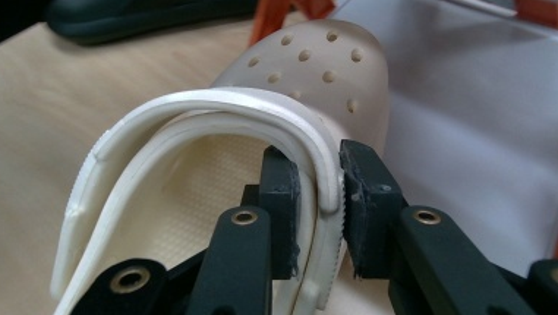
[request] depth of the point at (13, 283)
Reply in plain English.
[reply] The point at (13, 283) is at a depth of 205 mm.
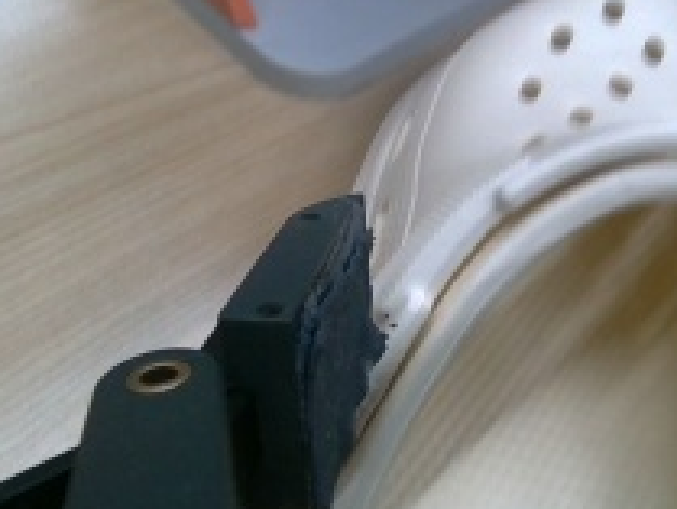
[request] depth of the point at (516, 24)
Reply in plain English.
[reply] The point at (516, 24) is at a depth of 185 mm.
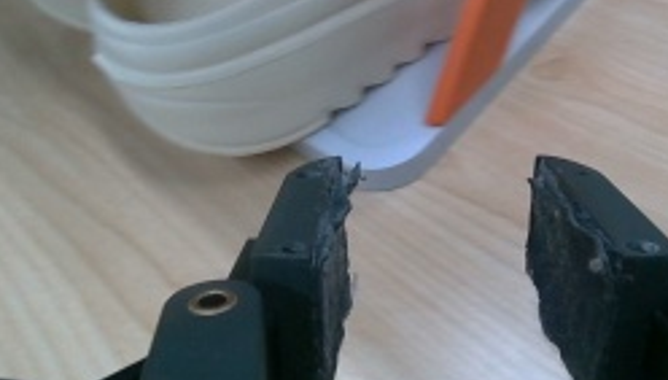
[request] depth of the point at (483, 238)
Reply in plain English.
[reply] The point at (483, 238) is at a depth of 185 mm.
